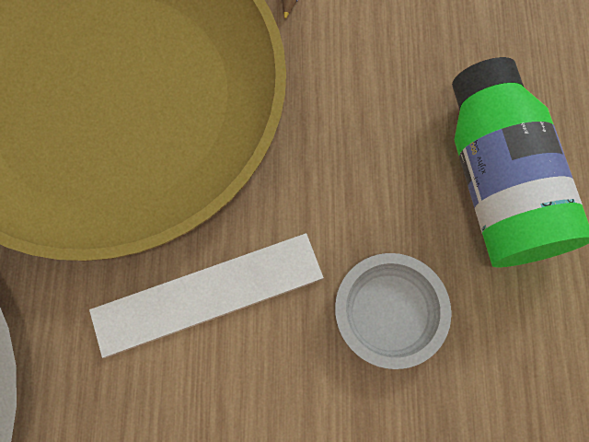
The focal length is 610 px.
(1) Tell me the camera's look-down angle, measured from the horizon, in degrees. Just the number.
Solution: 73
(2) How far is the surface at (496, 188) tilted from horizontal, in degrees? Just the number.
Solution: 50
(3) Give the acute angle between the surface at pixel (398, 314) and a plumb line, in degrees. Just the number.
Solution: 90
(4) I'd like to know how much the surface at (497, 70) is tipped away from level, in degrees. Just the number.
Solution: 0
